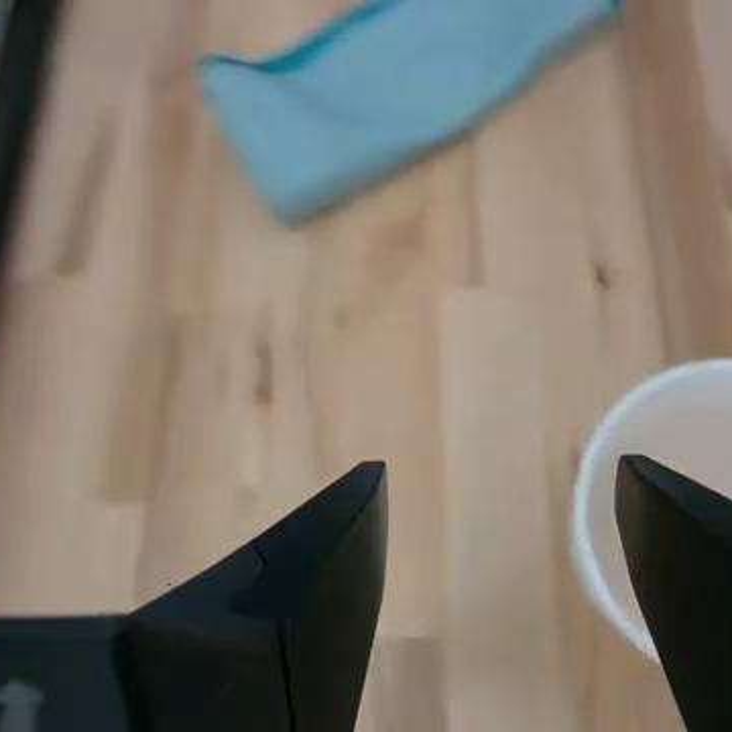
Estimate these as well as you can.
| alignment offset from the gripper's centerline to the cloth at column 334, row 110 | left 0.062 meters and up 0.066 meters |
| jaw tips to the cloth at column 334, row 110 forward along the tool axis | 0.251 meters |
